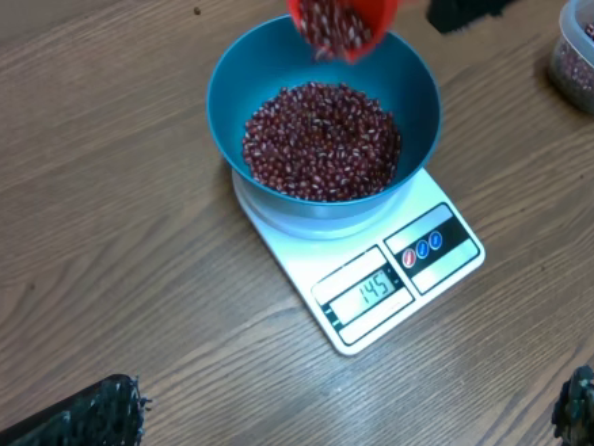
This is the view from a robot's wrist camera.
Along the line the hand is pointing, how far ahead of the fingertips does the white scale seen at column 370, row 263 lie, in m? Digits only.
0.24
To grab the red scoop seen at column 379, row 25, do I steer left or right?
right
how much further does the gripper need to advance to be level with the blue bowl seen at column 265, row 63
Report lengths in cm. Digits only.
31
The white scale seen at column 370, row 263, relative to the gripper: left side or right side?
right
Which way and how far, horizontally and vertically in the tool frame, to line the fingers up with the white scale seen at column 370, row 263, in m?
right 0.01 / down 0.10
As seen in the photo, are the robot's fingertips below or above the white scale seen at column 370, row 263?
below
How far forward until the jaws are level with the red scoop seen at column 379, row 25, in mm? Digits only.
193
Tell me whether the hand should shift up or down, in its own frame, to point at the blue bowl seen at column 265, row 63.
up
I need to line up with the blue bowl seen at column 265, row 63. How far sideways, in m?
left 0.07
